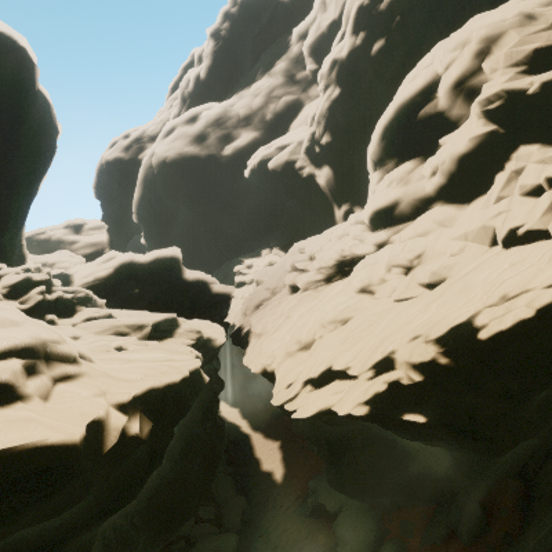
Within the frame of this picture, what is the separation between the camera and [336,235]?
31.4 meters

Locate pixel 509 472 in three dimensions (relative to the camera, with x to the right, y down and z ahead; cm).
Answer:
(933, 772, 1739)

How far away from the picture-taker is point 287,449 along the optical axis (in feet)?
116

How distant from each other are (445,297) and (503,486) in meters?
8.38

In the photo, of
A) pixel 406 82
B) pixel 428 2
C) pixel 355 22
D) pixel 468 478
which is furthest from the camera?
pixel 355 22

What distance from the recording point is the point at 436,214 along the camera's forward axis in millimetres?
22257

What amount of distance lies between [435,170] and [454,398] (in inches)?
566

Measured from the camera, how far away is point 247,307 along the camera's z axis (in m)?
40.2

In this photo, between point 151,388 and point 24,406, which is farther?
point 151,388

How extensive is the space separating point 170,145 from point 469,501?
7057 centimetres

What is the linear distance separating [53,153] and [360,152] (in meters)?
30.4

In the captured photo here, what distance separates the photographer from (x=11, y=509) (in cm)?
650

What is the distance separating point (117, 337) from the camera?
1591 cm

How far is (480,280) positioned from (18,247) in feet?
154

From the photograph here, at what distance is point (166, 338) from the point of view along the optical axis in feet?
58.1

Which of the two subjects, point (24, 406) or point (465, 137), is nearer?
point (24, 406)

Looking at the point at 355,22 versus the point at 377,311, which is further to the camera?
the point at 355,22

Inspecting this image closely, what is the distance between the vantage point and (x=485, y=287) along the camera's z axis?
12783 millimetres

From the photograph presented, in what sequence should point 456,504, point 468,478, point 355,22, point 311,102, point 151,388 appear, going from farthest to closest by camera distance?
point 311,102, point 355,22, point 456,504, point 468,478, point 151,388

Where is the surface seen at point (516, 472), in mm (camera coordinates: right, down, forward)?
(9729, 7829, 17595)

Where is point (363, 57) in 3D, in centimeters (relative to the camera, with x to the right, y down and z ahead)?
(917, -2275, 4354)

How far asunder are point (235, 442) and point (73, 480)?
33.7 metres

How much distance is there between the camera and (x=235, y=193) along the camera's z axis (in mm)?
65541
